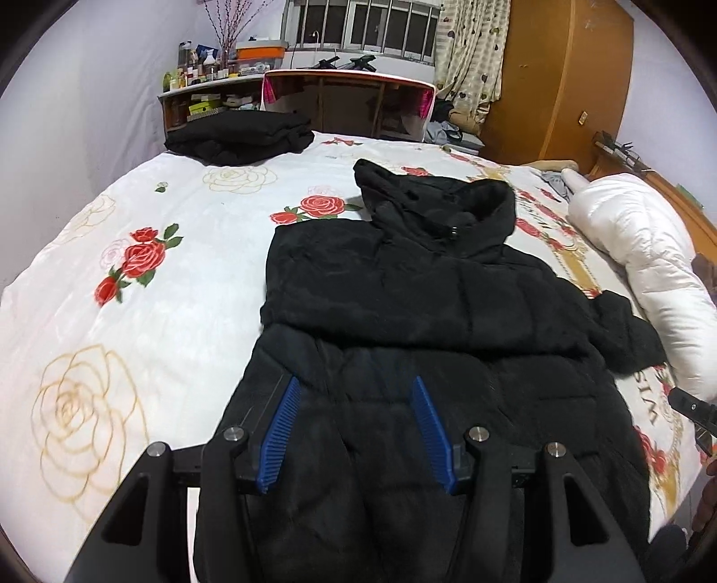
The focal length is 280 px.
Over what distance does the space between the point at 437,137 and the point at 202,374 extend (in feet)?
5.42

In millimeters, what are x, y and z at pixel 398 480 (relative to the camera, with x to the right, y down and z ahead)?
(32, 125, 169)

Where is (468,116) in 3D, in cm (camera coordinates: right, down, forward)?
(71.3, -119.6, 131.1)

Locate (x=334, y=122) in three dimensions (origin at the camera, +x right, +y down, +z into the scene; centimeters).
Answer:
(-12.2, -112.7, 140.6)

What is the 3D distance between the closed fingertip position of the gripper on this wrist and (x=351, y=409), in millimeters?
88

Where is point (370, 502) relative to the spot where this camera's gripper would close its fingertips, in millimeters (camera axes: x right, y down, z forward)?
(12, 102, 28)

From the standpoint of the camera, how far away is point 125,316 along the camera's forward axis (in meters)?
0.25

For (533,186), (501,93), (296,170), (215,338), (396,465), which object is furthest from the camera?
(501,93)

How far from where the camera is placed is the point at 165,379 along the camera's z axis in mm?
220

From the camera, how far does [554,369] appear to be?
0.25m

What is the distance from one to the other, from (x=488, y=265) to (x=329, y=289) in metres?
0.25

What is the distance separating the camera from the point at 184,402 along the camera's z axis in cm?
21.0

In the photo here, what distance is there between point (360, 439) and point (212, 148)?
0.73 metres

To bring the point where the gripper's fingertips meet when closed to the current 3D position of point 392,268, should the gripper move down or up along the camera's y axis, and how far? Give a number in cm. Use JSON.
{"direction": "up", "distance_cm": 7.7}

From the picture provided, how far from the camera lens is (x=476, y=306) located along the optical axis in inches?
10.90

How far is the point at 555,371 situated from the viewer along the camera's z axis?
0.25 meters

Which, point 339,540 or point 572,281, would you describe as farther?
point 572,281

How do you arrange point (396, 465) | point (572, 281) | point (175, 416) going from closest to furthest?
point (396, 465), point (175, 416), point (572, 281)

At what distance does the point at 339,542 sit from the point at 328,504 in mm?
32

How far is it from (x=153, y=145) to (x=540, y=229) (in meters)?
1.94

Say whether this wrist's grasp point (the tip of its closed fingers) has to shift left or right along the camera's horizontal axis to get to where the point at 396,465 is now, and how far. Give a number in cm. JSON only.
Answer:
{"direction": "right", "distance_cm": 3.1}

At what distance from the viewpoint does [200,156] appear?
57.1 cm

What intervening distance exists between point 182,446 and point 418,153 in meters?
1.10

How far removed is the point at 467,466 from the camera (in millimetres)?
63

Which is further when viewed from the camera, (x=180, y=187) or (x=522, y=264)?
(x=180, y=187)

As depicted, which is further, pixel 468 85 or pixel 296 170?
pixel 468 85

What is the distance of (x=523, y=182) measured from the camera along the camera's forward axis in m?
0.94
